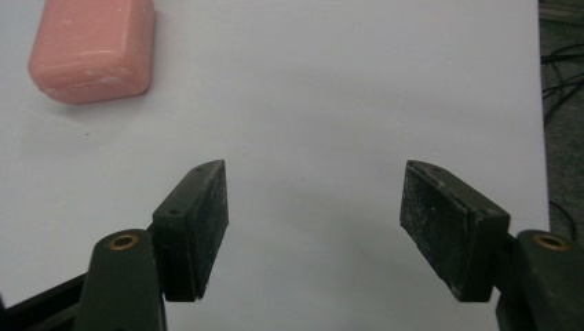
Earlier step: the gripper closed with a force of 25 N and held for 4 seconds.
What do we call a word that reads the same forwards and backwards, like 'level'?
A word that reads the same in both directions is called a palindrome.
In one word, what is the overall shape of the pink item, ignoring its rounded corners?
Rectangular
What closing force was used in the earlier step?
25 N
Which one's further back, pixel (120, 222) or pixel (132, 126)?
pixel (132, 126)
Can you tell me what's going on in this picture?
A robot gripper with two dark jaws is open above a white surface, with a pink block that looks like a bar of soap near the top left corner.
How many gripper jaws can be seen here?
Two gripper jaws can be seen.
